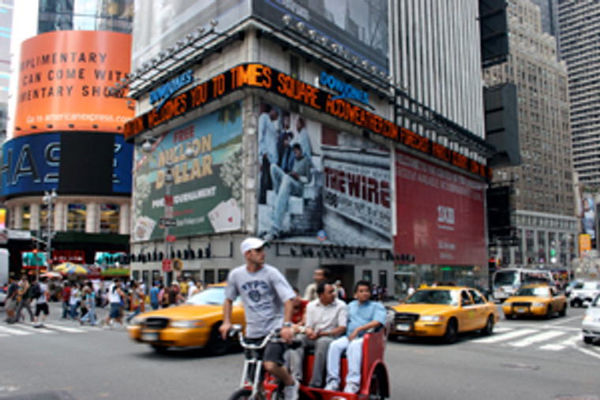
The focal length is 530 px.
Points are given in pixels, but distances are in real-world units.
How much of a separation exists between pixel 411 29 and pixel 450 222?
18102 millimetres

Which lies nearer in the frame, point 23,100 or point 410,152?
point 410,152

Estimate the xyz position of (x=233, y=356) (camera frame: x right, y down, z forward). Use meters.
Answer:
(-1.37, 3.21, 10.85)

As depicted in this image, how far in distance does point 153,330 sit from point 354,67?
1137 inches

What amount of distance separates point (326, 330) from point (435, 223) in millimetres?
42906

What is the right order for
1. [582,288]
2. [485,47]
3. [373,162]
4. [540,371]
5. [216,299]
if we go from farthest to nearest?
[485,47], [373,162], [582,288], [216,299], [540,371]

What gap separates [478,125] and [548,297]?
37.6 meters

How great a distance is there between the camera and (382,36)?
4050cm

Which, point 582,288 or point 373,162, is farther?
point 373,162

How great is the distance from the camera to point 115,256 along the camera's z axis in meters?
58.4

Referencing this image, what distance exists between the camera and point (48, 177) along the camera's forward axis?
5866 cm

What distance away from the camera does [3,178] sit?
63.2m

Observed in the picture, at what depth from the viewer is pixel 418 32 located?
156 ft

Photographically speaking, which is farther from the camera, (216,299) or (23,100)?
(23,100)

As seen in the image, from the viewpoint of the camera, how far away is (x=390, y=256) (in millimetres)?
40375

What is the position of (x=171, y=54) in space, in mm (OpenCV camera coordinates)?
(-8357, -9514, 34406)

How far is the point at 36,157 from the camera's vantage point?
59.3 metres

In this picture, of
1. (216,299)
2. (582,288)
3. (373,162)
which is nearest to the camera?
(216,299)

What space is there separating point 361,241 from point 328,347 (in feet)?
104

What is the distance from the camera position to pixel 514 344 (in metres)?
13.6

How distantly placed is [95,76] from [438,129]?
39.1 meters

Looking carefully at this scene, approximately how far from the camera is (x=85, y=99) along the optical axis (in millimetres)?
60469

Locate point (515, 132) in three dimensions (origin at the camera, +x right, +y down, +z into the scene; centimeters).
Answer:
(2436, -757, 5959)
